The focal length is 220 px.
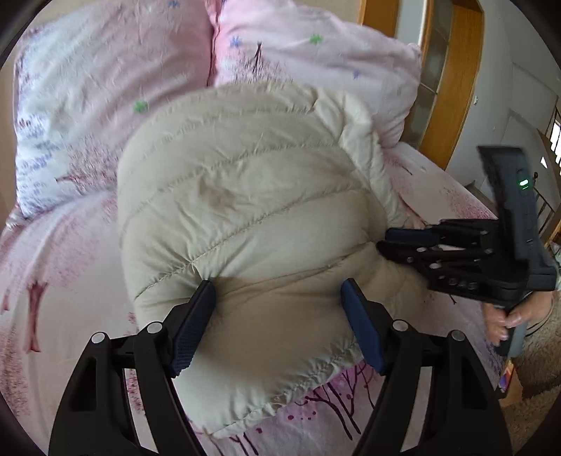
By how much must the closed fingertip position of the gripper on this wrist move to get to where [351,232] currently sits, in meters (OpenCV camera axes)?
(0.045, -0.032, 0.003)

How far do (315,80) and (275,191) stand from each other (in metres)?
0.314

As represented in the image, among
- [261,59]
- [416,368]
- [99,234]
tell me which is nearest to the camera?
[416,368]

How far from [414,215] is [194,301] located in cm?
38.4

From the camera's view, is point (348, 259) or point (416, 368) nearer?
point (416, 368)

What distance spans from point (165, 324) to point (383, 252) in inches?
5.87

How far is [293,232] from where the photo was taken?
0.401 ft

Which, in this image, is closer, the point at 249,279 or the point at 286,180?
the point at 249,279

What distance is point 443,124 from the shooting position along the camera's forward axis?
46.74 inches

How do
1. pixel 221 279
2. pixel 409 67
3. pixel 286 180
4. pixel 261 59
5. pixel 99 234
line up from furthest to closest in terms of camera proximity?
pixel 409 67 > pixel 261 59 > pixel 99 234 > pixel 286 180 > pixel 221 279

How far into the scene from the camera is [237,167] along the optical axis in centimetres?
13.6

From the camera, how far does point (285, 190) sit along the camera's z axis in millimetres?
133

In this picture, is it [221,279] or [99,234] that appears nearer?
[221,279]

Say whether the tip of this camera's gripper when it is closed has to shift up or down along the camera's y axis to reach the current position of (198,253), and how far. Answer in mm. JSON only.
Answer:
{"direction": "up", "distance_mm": 21}

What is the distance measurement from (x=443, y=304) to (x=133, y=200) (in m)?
0.345

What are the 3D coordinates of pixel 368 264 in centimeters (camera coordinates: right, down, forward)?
(5.8, 2.4, 13.7)

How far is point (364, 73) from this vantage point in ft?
1.067

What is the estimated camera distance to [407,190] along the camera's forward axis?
398 millimetres

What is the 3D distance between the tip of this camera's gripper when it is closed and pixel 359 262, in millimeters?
52

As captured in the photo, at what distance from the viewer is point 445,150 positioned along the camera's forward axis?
4.180 ft

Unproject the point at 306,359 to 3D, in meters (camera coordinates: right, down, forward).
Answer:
(0.013, 0.065, 0.095)

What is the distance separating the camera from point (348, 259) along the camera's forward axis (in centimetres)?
13.1

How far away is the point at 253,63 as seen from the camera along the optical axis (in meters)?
0.287

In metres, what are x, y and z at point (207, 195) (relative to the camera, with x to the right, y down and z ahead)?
(-0.043, -0.020, 0.124)

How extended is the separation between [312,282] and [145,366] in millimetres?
92

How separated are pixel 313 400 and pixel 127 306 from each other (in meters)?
0.190

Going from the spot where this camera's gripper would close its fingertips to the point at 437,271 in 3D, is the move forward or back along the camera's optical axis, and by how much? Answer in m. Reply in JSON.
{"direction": "forward", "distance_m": 0.024}
